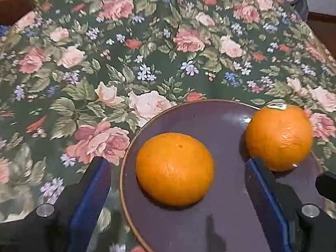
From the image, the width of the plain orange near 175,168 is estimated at 0.062 meters.
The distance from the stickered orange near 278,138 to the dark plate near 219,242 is 0.103 meters.
